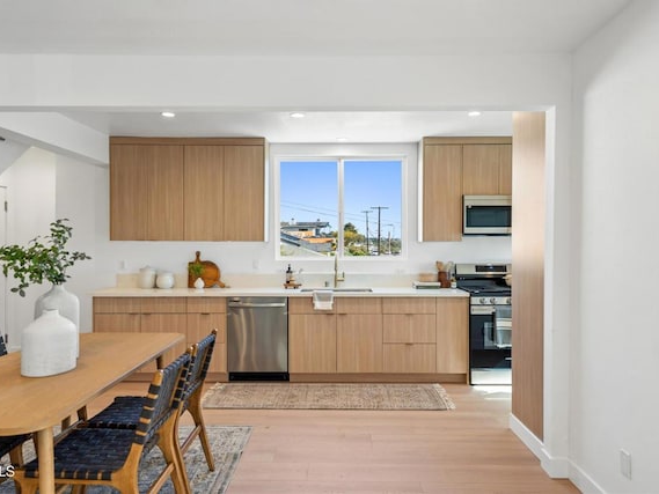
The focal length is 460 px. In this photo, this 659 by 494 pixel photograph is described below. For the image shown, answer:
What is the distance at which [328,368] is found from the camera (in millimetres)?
4422

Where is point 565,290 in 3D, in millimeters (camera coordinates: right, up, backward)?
(1376, -256, -2645)

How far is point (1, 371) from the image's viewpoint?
2.17 meters

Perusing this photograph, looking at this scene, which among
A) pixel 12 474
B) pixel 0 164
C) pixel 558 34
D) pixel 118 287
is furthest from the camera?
pixel 118 287

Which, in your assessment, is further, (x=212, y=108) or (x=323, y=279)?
(x=323, y=279)

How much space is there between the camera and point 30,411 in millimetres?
1657

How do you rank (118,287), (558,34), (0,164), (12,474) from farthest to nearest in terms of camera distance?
(118,287) → (0,164) → (558,34) → (12,474)

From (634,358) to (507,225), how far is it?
2.79 m

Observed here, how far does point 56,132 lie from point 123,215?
3.77 feet

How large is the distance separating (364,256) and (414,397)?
5.57ft

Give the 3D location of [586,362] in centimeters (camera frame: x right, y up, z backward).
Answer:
(140, -63, -248)

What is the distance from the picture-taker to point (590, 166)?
243 centimetres

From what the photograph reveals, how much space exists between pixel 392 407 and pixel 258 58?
9.28 feet

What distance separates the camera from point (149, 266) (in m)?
5.03

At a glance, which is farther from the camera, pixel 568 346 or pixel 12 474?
pixel 568 346

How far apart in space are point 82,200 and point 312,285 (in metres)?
2.66

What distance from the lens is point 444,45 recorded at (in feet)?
8.42

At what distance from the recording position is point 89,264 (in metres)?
5.05

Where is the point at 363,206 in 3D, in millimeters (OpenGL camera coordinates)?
(381, 457, -5163)

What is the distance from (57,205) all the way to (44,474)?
4.11 meters

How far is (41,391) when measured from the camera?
187cm

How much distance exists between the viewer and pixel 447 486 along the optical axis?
8.36ft
